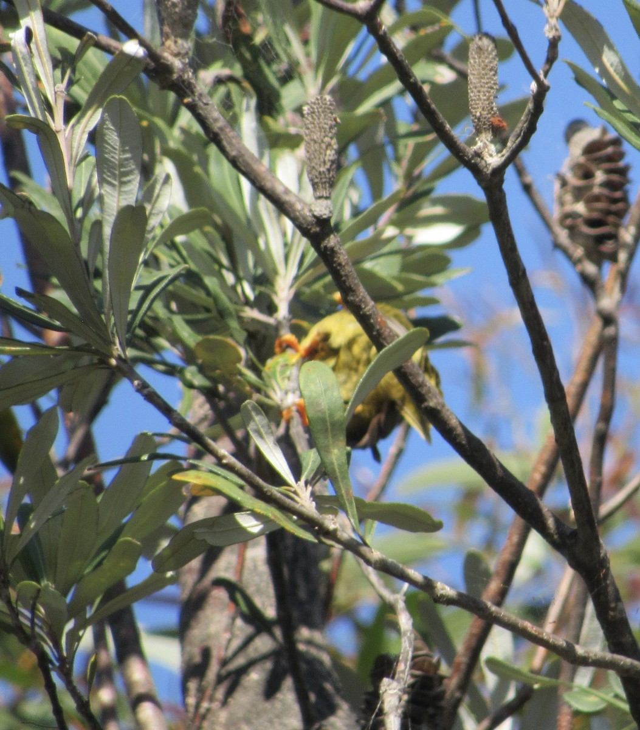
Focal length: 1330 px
Between the green leaf at (117, 168) and the spot at (260, 593), the one that comes first in depth is the green leaf at (117, 168).
The distance between the lens and the green banksia cone at (321, 150) is 67.2 cm.
Comparing how far the spot at (325, 307) and the spot at (290, 393) are from the camera, the nearer is the spot at (290, 393).
